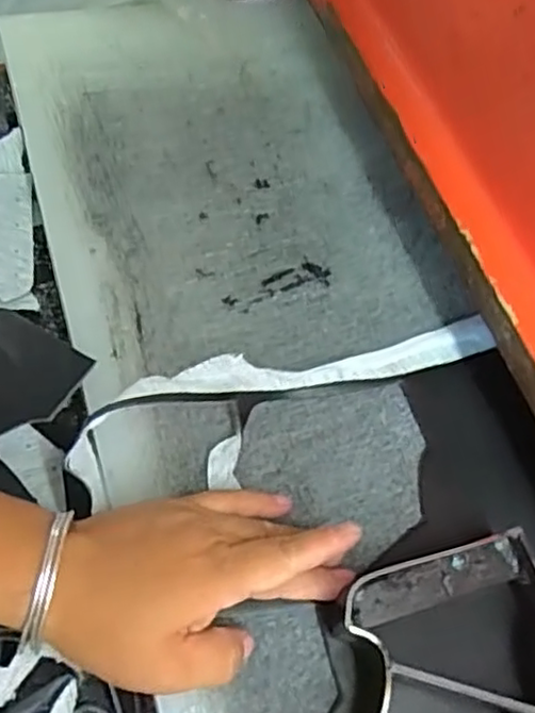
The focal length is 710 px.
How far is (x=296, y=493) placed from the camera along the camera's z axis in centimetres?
40.4

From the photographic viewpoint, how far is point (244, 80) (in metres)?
0.540

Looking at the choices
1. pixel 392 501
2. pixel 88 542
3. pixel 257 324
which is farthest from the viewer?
pixel 257 324

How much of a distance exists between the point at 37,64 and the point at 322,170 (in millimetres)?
222

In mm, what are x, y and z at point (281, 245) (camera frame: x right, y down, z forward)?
(9, -76, 485)

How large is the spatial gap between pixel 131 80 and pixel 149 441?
0.277 m

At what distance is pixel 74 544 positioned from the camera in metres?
0.322

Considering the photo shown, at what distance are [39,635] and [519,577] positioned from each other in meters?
0.242

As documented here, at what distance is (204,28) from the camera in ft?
1.796

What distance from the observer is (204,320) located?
44.5cm

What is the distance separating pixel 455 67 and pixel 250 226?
17.5 centimetres

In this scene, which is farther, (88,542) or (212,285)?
(212,285)

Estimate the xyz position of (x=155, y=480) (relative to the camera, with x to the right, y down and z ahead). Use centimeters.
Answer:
(-6.2, 6.8, 39.2)

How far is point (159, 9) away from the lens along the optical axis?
0.545 m

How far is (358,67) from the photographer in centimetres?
50.8

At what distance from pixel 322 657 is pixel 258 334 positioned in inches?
7.47

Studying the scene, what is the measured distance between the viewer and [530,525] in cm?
41.5

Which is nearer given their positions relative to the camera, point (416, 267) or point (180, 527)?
point (180, 527)

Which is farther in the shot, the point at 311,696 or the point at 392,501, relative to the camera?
the point at 392,501

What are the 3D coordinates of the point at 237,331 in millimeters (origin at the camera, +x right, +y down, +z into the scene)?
(-20, -16, 447)

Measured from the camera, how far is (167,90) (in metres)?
0.519

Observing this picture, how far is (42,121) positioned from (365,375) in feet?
0.944

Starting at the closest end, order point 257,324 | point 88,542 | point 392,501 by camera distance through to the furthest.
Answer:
1. point 88,542
2. point 392,501
3. point 257,324
